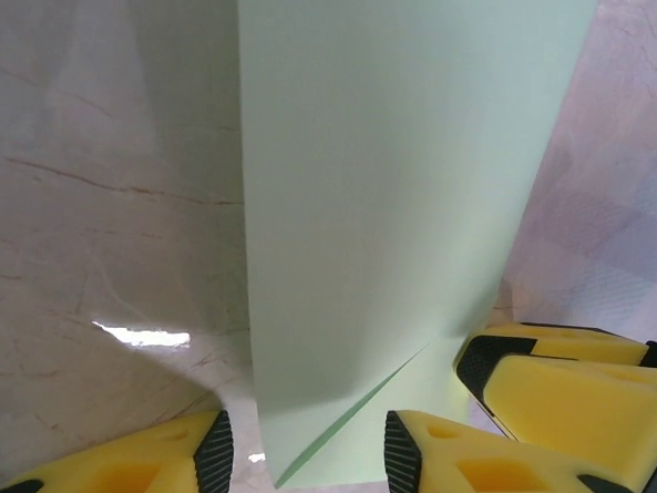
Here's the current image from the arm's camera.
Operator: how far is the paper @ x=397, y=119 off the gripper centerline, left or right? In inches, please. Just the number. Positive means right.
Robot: +0.6
